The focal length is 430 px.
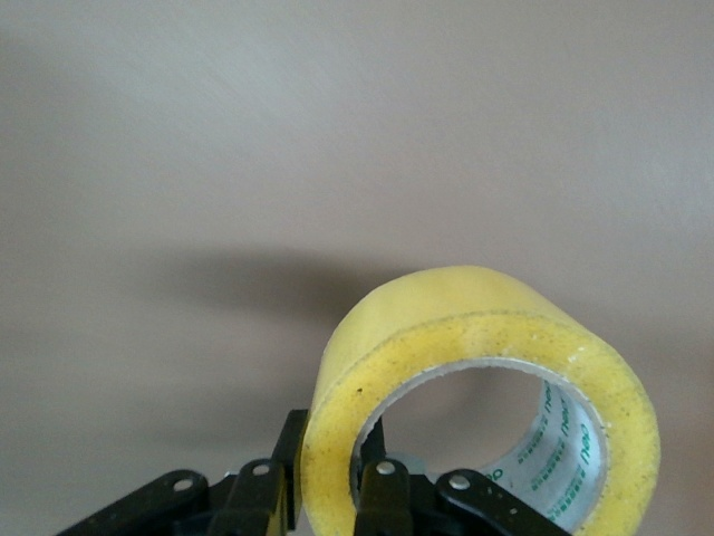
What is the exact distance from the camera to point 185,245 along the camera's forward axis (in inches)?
8.71

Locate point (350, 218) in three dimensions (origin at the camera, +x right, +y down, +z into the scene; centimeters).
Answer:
(-0.5, -2.9, 23.0)

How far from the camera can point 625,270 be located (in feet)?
0.845

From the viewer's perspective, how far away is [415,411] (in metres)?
0.254

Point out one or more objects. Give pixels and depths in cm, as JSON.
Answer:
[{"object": "tape", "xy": [480, 325], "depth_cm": 12.0}]

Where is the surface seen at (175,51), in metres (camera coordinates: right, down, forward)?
(-0.087, -0.104, 0.202)

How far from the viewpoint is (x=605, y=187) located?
0.245 metres

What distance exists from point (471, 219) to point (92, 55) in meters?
0.202

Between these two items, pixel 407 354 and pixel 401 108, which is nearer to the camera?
pixel 407 354

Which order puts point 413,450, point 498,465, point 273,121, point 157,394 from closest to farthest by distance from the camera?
point 498,465 → point 273,121 → point 157,394 → point 413,450

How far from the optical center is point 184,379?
0.774 ft

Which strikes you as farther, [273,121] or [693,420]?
[693,420]

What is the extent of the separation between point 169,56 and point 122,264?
0.340 ft

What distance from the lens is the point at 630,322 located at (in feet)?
0.872

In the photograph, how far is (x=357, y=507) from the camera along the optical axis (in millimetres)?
137

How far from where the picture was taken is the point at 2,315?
216 millimetres

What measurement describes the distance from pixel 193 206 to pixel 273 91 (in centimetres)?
7.0

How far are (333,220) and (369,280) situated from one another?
3.9 cm
